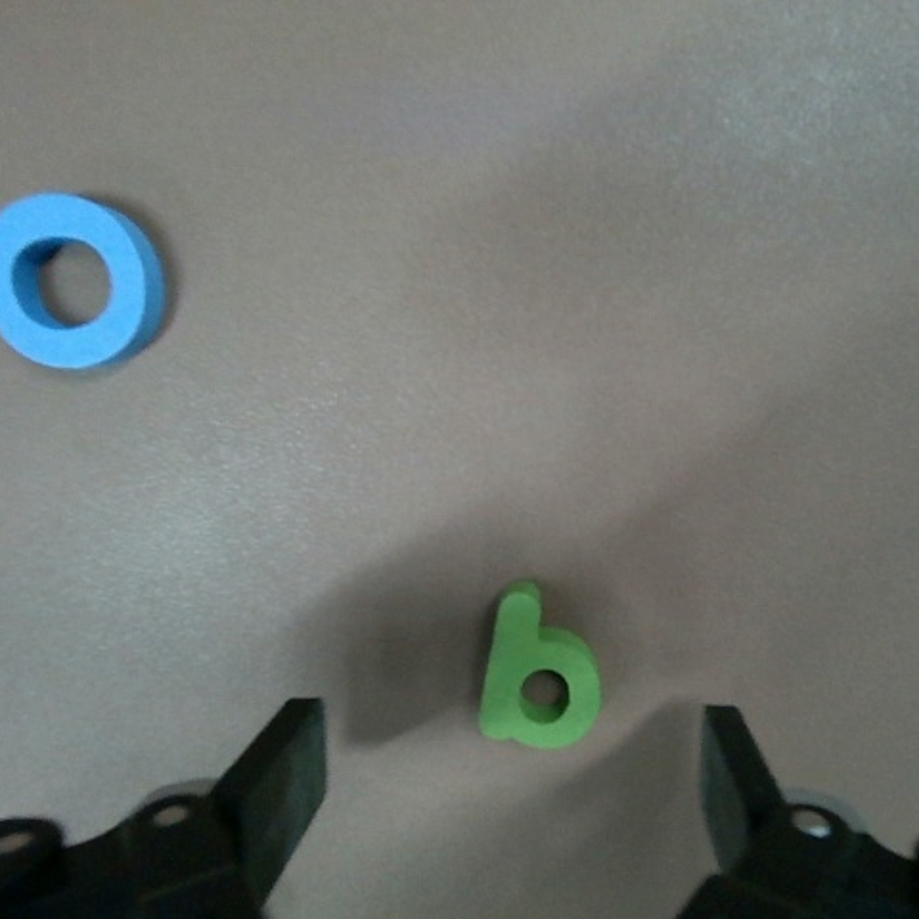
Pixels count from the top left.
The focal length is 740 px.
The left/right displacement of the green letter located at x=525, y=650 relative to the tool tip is 0.3 centimetres right.
